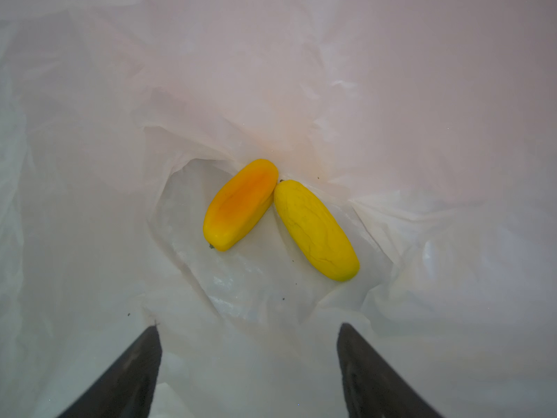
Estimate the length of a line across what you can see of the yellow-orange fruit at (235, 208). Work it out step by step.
True size ~ 12.0 cm
Edges: (208, 241), (274, 165)
Size in the image = sqrt((274 - 208)**2 + (241 - 165)**2) = 101 px
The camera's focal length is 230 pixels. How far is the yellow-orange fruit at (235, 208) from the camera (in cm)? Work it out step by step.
Distance from the camera = focal length * true size / size in the image = 230 * 12.0 / 101 = 27.3 cm
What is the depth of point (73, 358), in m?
0.208
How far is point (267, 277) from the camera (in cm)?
25.7
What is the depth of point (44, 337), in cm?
21.5
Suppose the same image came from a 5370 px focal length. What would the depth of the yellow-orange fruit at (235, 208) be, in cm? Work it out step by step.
Distance from the camera = focal length * true size / size in the image = 5370 * 12.0 / 101 = 638.0 cm
